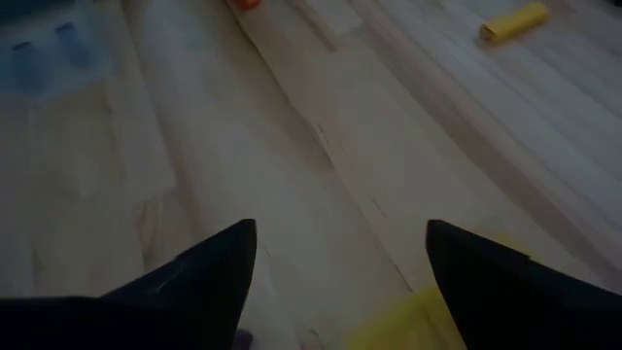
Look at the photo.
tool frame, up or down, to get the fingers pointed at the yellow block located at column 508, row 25 Up
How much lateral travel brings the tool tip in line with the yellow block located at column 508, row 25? Right 20.6cm
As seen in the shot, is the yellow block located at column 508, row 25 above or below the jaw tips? Above
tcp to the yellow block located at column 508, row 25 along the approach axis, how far 28.8cm
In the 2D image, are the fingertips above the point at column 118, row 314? Yes
